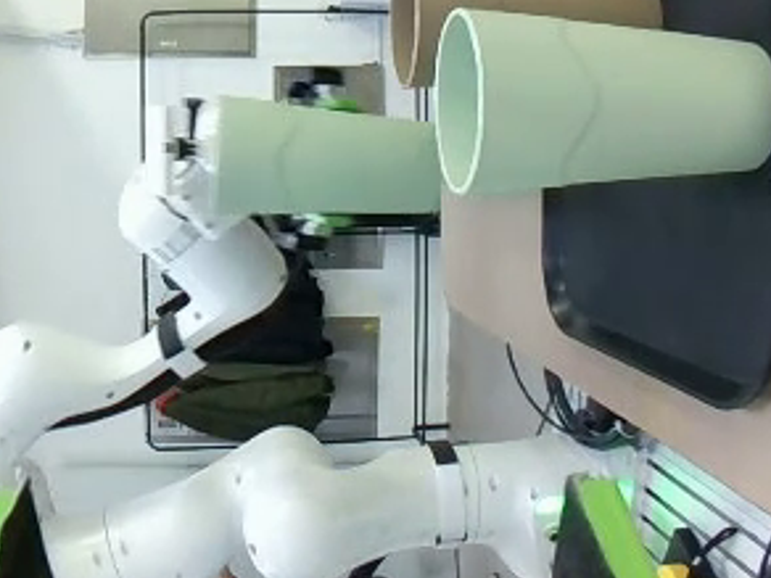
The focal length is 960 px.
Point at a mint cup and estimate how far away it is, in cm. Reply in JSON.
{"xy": [550, 101], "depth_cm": 39.7}
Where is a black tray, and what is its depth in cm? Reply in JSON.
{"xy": [669, 273], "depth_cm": 54.5}
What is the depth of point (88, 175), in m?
4.547
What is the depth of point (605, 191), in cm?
64.3
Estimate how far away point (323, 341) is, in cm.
394.5
